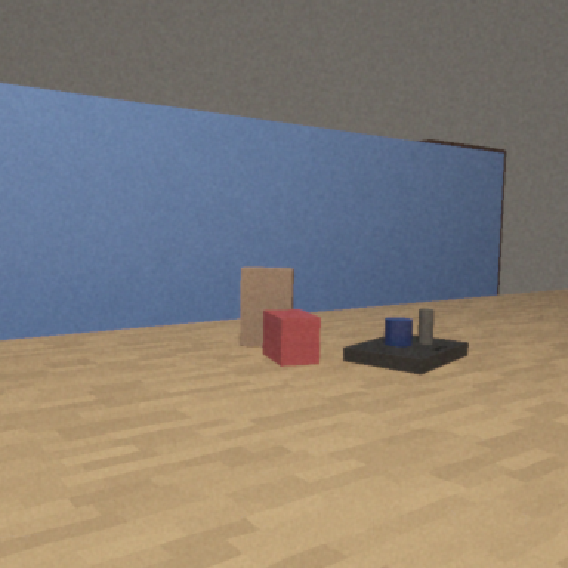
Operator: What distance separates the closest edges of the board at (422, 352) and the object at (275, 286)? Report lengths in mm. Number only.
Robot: 73
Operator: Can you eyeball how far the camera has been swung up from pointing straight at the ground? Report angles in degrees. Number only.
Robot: 85
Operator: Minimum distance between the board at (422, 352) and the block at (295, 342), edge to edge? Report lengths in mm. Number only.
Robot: 27
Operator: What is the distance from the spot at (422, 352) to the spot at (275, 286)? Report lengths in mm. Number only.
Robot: 167
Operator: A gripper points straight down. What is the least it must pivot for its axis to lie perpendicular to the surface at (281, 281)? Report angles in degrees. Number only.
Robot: 90
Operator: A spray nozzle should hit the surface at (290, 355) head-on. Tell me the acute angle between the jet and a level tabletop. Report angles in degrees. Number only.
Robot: 0
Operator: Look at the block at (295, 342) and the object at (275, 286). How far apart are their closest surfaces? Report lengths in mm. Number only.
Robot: 19
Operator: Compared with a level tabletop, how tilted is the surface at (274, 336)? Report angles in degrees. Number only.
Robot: 90
